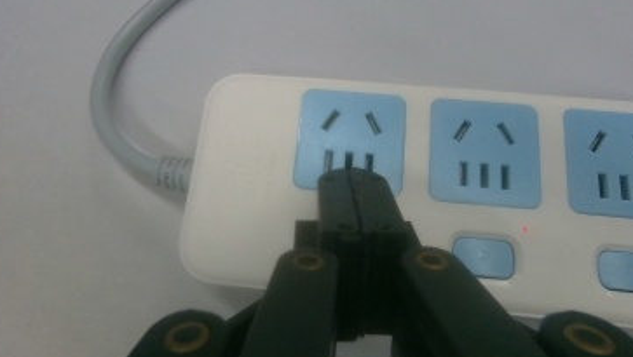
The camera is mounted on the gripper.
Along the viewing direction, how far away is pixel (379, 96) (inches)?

4.9 inches

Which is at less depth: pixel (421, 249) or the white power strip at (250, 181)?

pixel (421, 249)

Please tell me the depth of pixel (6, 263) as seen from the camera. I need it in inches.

5.8 inches

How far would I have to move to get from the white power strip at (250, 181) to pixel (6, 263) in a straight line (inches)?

4.3 inches

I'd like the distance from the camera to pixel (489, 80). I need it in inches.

6.2 inches

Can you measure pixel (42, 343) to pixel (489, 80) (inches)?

8.0 inches

